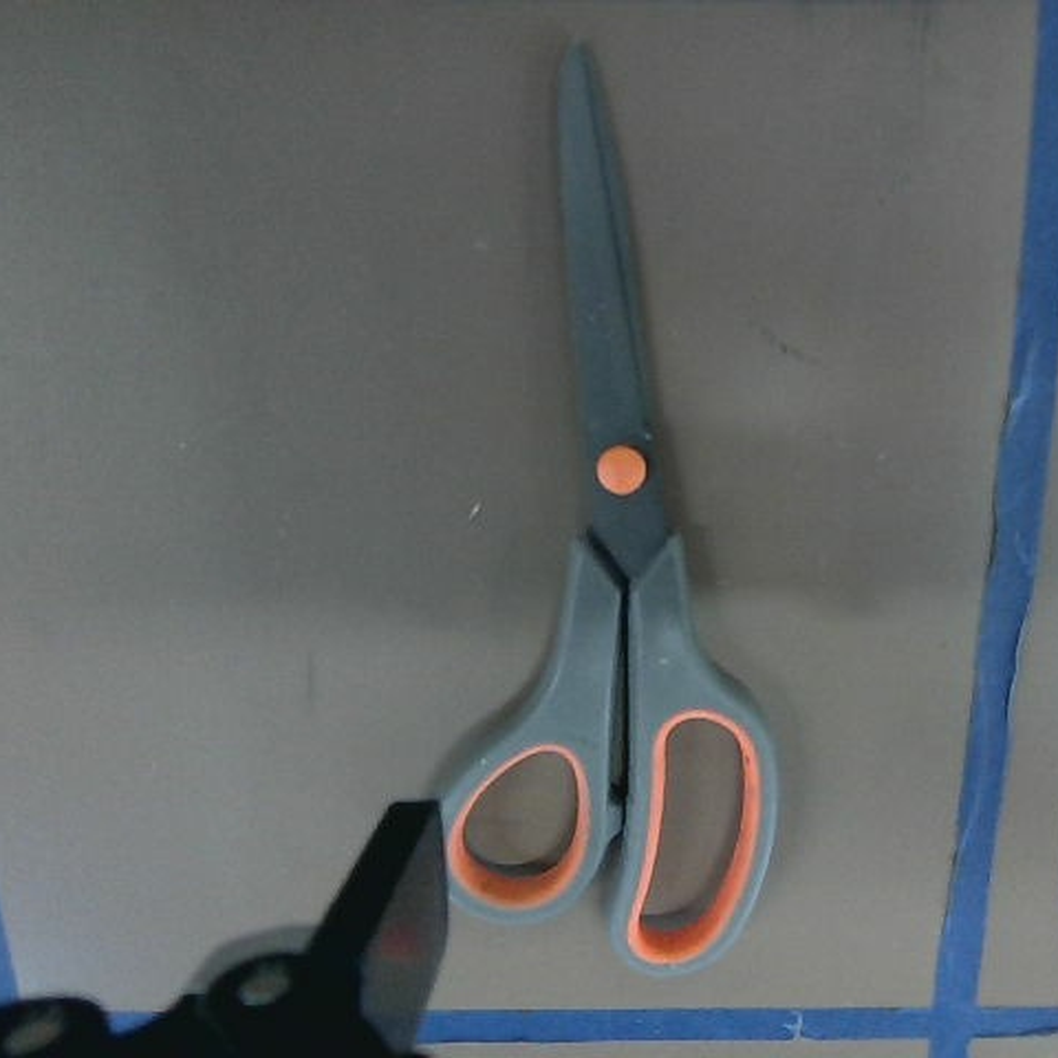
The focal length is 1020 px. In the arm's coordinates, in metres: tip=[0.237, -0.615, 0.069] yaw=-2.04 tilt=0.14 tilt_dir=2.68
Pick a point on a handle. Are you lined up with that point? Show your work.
Handle: pixel (567, 721)
Going straight down, the gripper lands at: (726, 728)
Error right in the image ≈ -0.034 m
Error up in the image ≈ 0.003 m
Image right, in the arm's axes = (cos(yaw), sin(yaw)) = (cos(-2.04), sin(-2.04)) = (-0.452, -0.892)
Image up, in the arm's axes = (-sin(yaw), cos(yaw)) = (0.892, -0.452)
Move = error right * image right + error up * image up = -0.034 * (-0.452, -0.892) + 0.003 * (0.892, -0.452) = (0.018, 0.029) m
New position = tip + move = (0.237, -0.615) + (0.018, 0.029) = (0.255, -0.586) m
Length of the move = sqrt(0.018^2 + 0.029^2) = 0.034 m
Lined up (within 0.02 m)? 0.034 >= 0.02, so no
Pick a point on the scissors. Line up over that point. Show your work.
Scissors: pixel (631, 677)
Going straight down, the gripper lands at: (726, 728)
Error right in the image ≈ -0.021 m
Error up in the image ≈ 0.012 m
Image right, in the arm's axes = (cos(yaw), sin(yaw)) = (cos(-2.04), sin(-2.04)) = (-0.452, -0.892)
Image up, in the arm's axes = (-sin(yaw), cos(yaw)) = (0.892, -0.452)
Move = error right * image right + error up * image up = -0.021 * (-0.452, -0.892) + 0.012 * (0.892, -0.452) = (0.020, 0.013) m
New position = tip + move = (0.237, -0.615) + (0.020, 0.013) = (0.257, -0.602) m
Length of the move = sqrt(0.020^2 + 0.013^2) = 0.024 m
Lined up already (within 0.02 m)? 0.024 >= 0.02, so no
